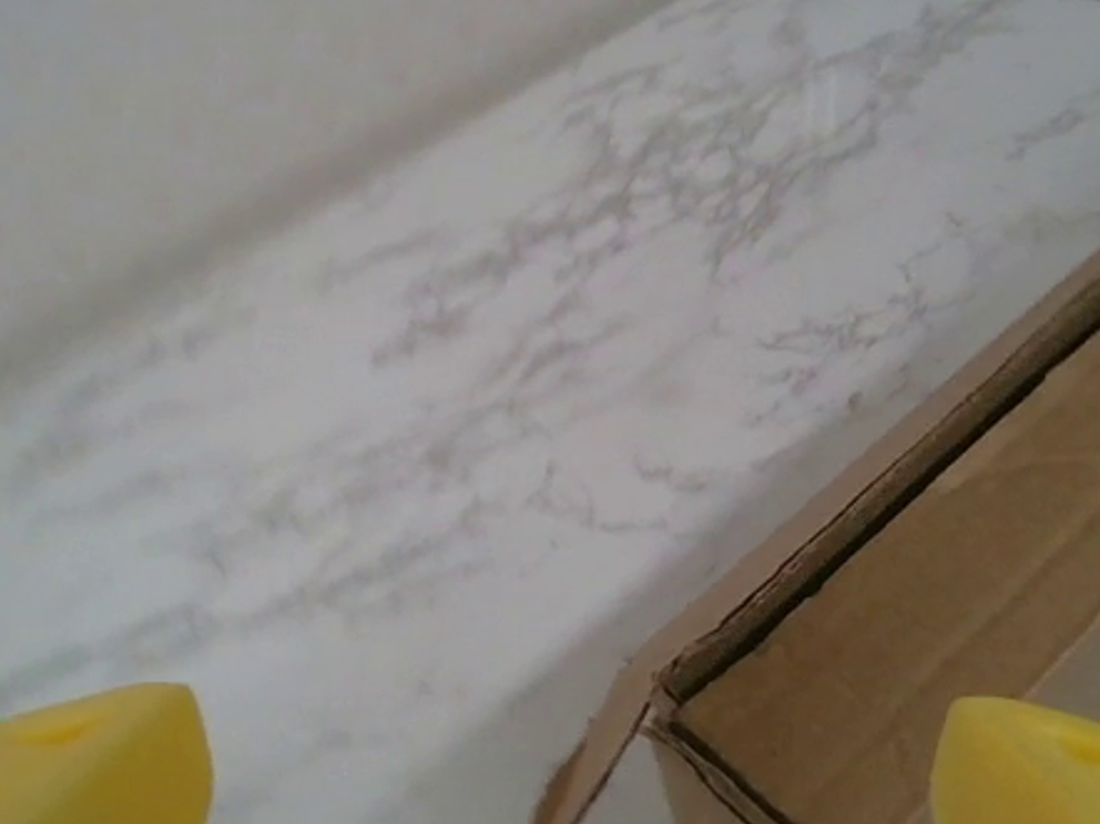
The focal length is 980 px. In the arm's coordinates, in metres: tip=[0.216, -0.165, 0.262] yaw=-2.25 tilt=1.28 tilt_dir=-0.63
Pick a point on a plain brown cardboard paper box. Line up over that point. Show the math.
Plain brown cardboard paper box: pixel (1019, 665)
Spot straight below the gripper: below the picture
Gap right in the picture ≈ 0.074 m
Gap up in the picture ≈ 0.058 m
Picture right, in the arm's axes = (cos(yaw), sin(yaw)) = (cos(-2.25), sin(-2.25)) = (-0.628, -0.778)
Picture up, in the arm's axes = (-sin(yaw), cos(yaw)) = (0.778, -0.628)
Move = gap right × picture right + gap up × picture up = 0.074 × (-0.628, -0.778) + 0.058 × (0.778, -0.628) = (-0.001, -0.094) m
Goal = tip + move = (0.216, -0.165) + (-0.001, -0.094) = (0.215, -0.259) m
Distance to move = √((-0.001)² + (-0.094)²) = 0.094 m
Already lined up (within 0.02 m)? 0.094 ≥ 0.02, so no
